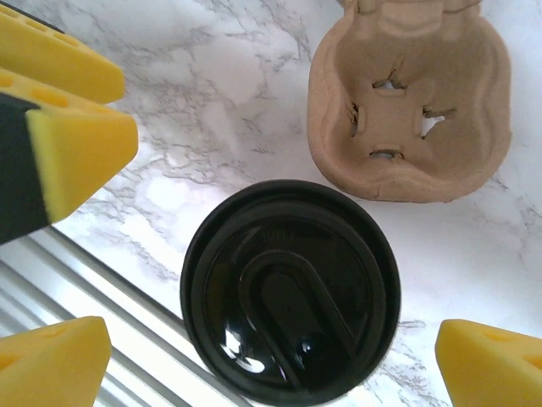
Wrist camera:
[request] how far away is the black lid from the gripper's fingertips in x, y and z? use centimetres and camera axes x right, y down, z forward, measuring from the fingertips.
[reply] (0.7, -0.6, 2.6)
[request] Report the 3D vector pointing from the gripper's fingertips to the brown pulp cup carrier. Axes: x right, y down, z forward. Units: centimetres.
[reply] (7.7, -12.2, 10.8)
